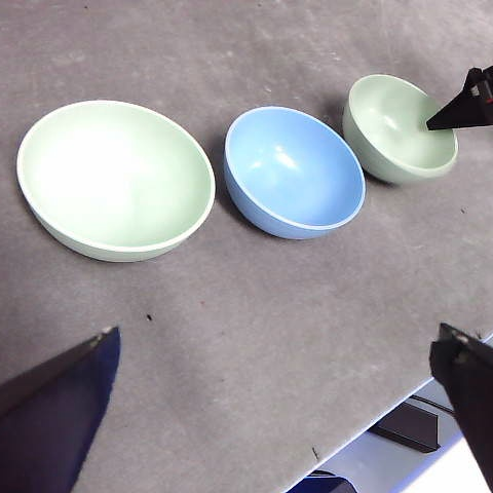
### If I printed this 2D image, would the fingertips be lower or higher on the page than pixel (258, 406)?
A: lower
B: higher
B: higher

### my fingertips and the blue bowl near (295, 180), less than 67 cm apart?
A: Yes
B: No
A: Yes

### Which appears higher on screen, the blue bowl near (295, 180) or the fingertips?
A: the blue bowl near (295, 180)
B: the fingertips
A: the blue bowl near (295, 180)

